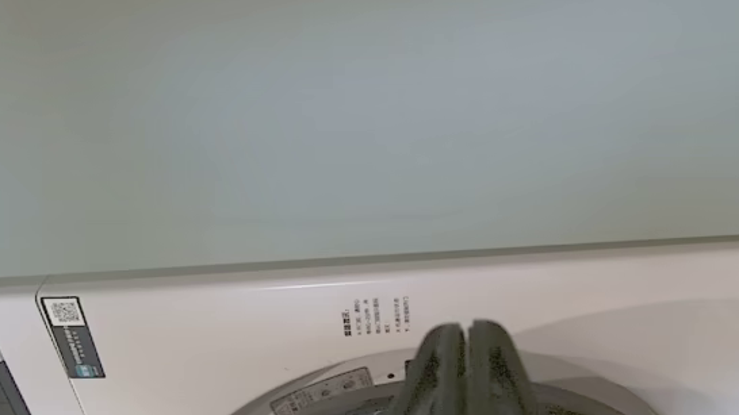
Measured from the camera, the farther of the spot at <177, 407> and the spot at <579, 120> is the spot at <177, 407>.
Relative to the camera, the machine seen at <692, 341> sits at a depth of 0.446 m.
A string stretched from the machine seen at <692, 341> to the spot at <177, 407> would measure 0.369 m.
